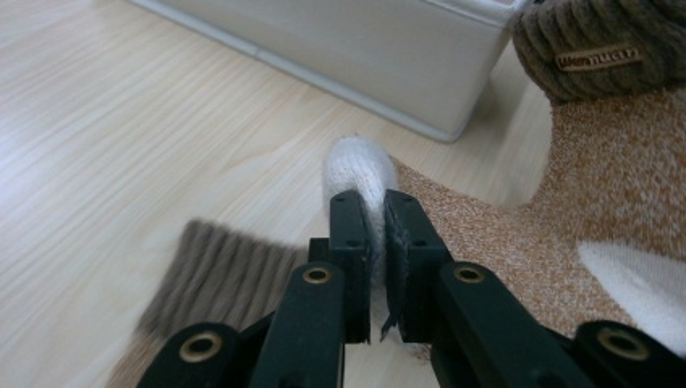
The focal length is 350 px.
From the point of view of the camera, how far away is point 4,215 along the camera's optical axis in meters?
0.20

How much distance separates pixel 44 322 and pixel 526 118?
0.35 meters

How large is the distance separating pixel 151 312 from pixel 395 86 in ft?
0.67

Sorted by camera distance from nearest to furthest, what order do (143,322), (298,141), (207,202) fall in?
1. (143,322)
2. (207,202)
3. (298,141)

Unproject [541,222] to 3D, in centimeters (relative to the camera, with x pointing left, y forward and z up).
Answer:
(-12.2, 21.6, -1.7)

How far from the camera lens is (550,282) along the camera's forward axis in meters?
0.19

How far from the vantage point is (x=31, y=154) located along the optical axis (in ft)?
0.75

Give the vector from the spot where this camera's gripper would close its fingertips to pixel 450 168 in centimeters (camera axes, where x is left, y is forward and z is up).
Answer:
(-6.9, 14.2, 2.6)

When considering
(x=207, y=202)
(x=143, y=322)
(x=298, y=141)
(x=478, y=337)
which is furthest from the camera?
(x=298, y=141)

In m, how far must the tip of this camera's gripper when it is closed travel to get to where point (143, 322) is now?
0.13

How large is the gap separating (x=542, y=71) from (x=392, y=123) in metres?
0.11

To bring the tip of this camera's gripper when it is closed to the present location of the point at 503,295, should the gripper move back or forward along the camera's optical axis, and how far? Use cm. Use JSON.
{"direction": "back", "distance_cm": 5.0}

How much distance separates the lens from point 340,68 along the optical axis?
262mm

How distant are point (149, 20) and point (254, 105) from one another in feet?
0.47

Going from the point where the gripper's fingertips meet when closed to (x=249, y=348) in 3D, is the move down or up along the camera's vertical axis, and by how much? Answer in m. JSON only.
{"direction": "down", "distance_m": 0.021}

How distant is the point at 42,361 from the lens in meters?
0.17

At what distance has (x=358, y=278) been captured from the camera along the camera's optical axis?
78mm

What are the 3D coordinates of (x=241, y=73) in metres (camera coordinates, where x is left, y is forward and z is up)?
(0.083, 0.286, 0.099)

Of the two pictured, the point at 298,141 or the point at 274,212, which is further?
the point at 298,141

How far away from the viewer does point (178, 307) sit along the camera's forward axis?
0.17 metres

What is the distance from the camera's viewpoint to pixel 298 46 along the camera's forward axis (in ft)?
0.87

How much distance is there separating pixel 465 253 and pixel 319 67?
174 millimetres

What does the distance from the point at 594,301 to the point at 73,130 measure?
1.118ft

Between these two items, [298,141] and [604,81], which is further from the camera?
[298,141]

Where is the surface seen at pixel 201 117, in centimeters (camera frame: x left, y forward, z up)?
(10.4, 25.8, 5.7)

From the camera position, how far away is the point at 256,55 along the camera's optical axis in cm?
29.2

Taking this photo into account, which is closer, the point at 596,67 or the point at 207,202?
the point at 596,67
